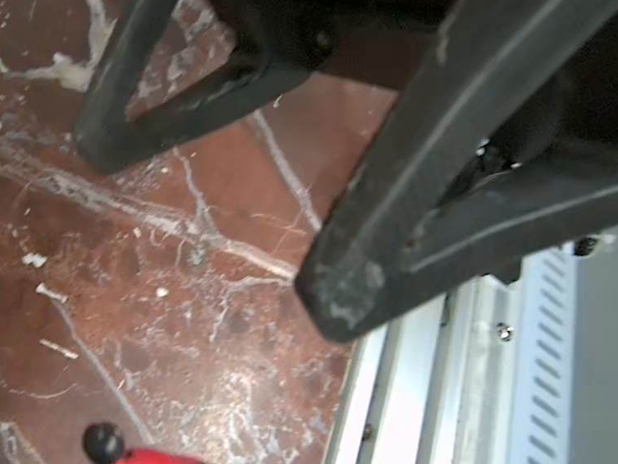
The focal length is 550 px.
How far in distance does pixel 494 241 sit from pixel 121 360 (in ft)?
0.523

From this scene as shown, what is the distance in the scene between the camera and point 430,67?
80 millimetres

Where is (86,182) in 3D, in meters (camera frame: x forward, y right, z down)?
(0.231, -0.099, -0.021)

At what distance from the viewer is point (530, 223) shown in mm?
100

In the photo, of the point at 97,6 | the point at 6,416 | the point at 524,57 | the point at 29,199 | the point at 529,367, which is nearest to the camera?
the point at 524,57

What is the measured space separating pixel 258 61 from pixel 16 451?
0.148 m

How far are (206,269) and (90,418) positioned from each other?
0.081 meters

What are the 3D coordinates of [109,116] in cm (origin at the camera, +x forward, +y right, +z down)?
(12.9, -4.9, -2.7)

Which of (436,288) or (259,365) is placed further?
(259,365)

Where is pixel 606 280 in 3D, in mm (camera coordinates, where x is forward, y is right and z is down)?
(413, 184, 30)

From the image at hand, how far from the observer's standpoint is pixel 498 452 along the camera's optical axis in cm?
30.1

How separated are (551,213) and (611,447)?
0.298m

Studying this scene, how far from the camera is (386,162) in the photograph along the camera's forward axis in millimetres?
79

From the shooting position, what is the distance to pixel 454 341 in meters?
0.318

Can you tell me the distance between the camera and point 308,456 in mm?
243

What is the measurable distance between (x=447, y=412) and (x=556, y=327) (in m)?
0.107

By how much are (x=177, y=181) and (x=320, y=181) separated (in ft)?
0.280

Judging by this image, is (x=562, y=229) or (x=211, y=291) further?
(x=211, y=291)

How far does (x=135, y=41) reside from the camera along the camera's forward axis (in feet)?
0.419

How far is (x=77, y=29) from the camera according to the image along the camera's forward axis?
0.259 meters

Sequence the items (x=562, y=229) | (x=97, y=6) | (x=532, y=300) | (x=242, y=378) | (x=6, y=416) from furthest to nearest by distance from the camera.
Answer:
1. (x=532, y=300)
2. (x=97, y=6)
3. (x=242, y=378)
4. (x=6, y=416)
5. (x=562, y=229)

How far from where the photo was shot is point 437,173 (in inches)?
3.21
